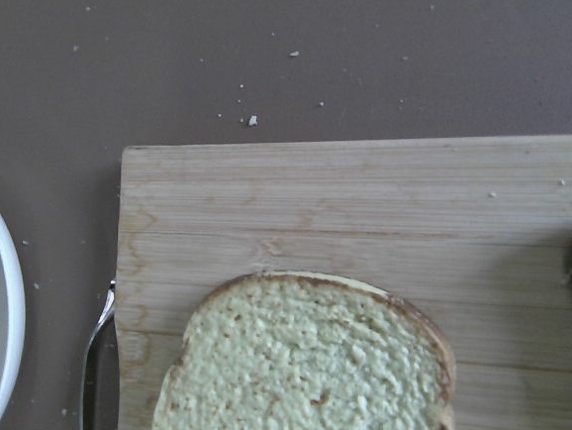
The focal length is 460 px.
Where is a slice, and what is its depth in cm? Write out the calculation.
Position in the image: (307, 371)
Edges: (169, 371), (454, 371)
Size in the image = 454 - 169 = 285 px
True size ~ 10.8 cm
Distance from the camera = focal length * true size / size in the image = 460 * 10.8 / 285 = 17.4 cm
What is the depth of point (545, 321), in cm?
17.2
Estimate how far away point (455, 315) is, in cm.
17.9
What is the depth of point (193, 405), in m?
0.18
